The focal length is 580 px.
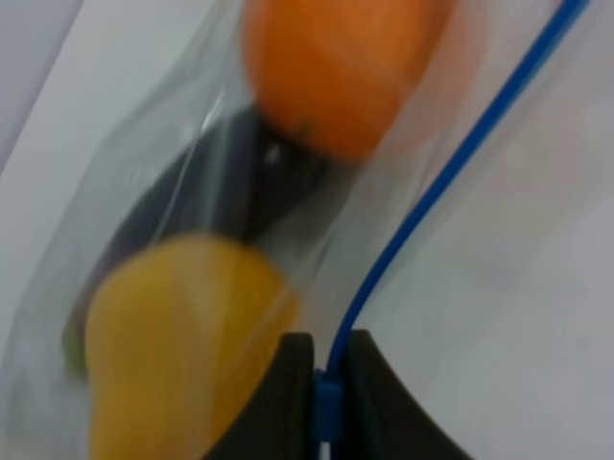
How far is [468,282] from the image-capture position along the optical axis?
0.680 feet

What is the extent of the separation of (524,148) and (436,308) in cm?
6.6

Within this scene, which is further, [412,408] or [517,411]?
[517,411]

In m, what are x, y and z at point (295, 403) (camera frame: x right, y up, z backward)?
(-0.003, -0.027, -0.093)

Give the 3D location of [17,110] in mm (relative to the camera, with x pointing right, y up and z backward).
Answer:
(-203, 85, -405)

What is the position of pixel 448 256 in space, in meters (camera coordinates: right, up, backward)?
(0.050, -0.008, -0.214)

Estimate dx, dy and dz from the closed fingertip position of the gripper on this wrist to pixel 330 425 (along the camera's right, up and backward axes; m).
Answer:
(0.000, -0.005, 0.017)

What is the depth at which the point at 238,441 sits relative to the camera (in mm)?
82

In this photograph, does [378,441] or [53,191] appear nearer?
[378,441]

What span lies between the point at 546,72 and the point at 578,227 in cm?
6.1

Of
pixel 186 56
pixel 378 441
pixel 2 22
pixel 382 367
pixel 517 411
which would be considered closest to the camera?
pixel 378 441

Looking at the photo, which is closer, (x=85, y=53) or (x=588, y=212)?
(x=588, y=212)

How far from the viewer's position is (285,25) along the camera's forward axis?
177 mm

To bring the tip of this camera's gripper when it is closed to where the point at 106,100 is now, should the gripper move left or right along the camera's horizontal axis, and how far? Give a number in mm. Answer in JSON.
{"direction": "left", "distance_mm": 130}

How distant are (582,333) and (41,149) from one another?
0.342 metres

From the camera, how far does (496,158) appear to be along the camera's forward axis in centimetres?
21.7

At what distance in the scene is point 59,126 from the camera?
0.381 meters

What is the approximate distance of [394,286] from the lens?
0.730ft

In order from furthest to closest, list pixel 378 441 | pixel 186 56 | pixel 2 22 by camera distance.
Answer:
pixel 2 22, pixel 186 56, pixel 378 441

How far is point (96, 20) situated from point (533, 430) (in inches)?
14.11

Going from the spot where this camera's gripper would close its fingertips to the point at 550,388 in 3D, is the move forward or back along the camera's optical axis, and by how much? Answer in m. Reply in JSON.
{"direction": "forward", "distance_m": 0.061}

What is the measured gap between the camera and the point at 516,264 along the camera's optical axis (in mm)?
202

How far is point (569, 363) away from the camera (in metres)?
0.184

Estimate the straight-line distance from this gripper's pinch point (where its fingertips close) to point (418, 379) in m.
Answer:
0.093

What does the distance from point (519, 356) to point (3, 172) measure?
360 mm

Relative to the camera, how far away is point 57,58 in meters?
0.405

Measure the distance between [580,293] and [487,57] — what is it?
99mm
